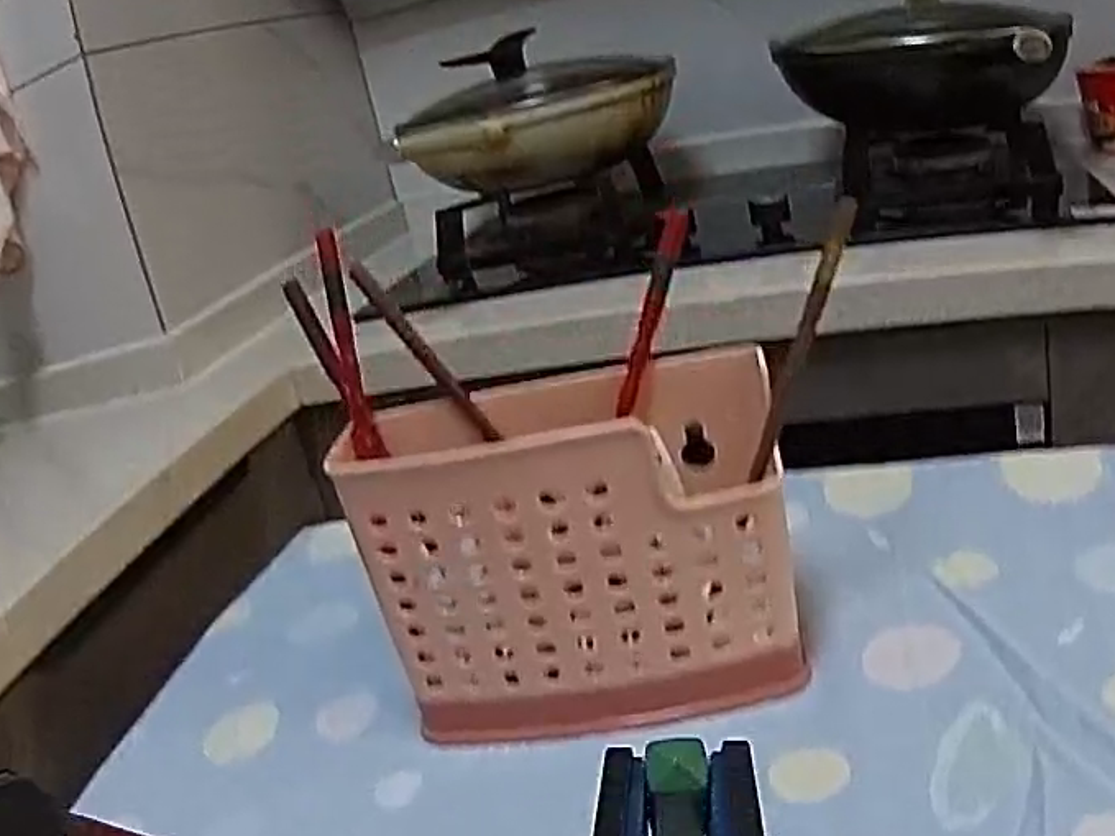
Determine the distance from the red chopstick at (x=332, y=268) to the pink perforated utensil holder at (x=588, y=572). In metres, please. Roughly 0.176 m in a straight line.
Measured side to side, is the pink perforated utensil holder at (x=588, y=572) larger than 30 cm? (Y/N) N.
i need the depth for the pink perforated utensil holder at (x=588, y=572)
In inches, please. I'd say 16.5 in.
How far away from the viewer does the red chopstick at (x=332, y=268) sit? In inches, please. I'd say 16.5 in.
